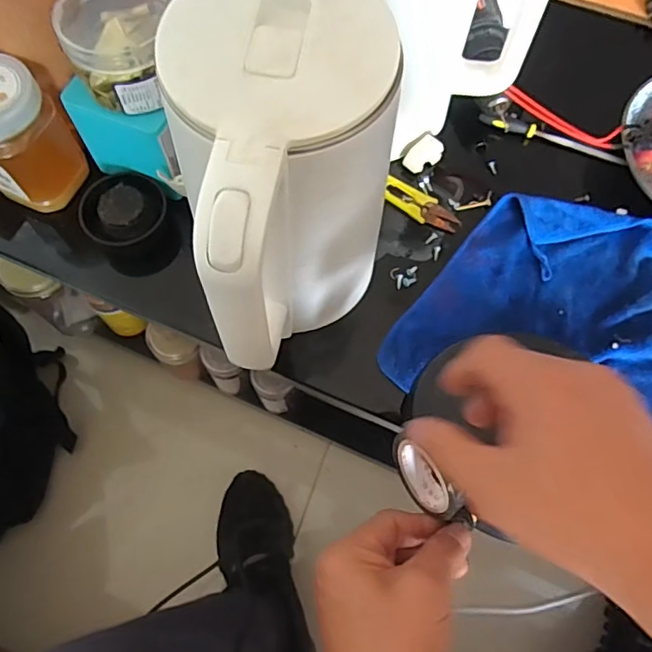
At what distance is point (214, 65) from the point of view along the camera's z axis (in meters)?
0.255

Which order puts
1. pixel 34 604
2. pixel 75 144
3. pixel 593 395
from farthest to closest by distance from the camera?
1. pixel 34 604
2. pixel 75 144
3. pixel 593 395

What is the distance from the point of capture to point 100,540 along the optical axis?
0.999 metres

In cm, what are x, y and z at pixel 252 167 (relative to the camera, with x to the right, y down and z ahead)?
(-3.2, -7.0, 23.7)

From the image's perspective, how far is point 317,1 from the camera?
26.9 cm

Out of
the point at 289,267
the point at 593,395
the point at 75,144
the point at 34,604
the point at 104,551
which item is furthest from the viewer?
the point at 104,551

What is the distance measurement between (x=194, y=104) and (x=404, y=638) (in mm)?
276

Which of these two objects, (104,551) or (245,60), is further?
(104,551)

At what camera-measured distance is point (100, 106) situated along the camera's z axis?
1.334 feet

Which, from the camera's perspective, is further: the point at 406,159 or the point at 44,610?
the point at 44,610

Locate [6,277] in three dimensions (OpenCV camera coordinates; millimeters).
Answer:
(-369, -56, 616)

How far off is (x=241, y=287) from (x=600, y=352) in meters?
0.312

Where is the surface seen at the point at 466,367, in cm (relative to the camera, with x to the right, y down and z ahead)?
(7.4, 2.1, 28.6)

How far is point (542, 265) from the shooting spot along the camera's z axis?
1.501 ft

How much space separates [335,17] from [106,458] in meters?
0.976

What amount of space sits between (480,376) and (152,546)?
96.9 centimetres

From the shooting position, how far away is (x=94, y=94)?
1.285 ft

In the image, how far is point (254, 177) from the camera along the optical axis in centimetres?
23.5

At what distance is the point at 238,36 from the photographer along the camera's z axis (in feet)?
0.854

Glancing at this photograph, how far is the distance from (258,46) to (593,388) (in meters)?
0.225

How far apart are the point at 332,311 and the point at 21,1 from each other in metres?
0.304

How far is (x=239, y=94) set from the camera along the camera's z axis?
251 millimetres

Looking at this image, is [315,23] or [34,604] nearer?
[315,23]
